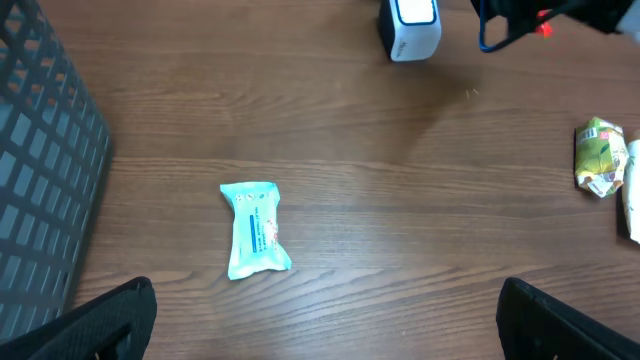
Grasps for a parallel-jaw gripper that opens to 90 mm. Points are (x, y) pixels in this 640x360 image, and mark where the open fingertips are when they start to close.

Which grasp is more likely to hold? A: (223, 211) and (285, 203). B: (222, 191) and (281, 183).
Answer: A

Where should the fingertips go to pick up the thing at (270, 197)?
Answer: [[227, 233], [284, 224]]

